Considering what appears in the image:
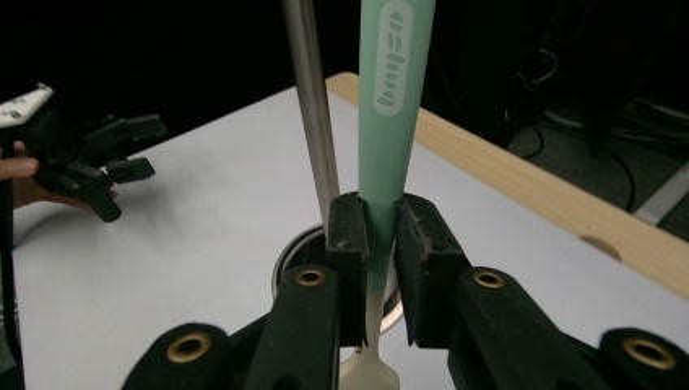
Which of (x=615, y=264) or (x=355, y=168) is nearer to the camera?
(x=615, y=264)

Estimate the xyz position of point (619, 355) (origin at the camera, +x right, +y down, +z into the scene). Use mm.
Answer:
(42, 24, 53)

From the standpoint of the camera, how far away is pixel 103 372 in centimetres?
31.4

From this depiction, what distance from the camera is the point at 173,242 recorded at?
0.411 meters

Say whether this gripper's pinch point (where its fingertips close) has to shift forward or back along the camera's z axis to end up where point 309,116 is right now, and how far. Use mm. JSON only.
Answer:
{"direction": "forward", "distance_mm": 111}

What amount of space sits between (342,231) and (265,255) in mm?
329

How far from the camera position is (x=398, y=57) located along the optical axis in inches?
2.81

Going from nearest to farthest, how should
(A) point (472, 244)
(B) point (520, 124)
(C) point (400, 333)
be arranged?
(C) point (400, 333) → (A) point (472, 244) → (B) point (520, 124)

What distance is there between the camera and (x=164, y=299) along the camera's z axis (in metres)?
0.362

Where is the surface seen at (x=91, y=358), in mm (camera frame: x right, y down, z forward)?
(-232, 151, 323)

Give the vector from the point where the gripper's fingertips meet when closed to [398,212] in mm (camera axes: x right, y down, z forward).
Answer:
(6, -2, -17)

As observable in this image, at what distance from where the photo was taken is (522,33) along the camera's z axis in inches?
48.58

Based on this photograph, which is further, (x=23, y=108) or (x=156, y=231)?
(x=156, y=231)

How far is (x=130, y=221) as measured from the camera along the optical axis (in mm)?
437

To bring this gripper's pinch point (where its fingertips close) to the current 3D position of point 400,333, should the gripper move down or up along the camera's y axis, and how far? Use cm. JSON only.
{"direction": "down", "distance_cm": 12.2}

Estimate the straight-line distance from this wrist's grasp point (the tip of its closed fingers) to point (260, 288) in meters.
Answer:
0.286

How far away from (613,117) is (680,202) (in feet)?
1.368

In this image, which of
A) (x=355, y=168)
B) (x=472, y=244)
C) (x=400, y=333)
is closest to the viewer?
(x=400, y=333)

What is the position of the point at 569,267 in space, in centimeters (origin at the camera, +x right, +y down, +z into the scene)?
(22.4, 7.2, 34.9)

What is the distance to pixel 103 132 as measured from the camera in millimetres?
395

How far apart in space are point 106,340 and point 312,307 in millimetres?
372

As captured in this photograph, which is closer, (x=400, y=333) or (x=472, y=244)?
(x=400, y=333)

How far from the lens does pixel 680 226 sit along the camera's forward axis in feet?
3.926

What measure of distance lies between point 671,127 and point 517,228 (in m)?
1.752

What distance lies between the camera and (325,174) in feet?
0.851

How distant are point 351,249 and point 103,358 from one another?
0.363 m

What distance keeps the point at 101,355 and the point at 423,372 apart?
0.294 metres
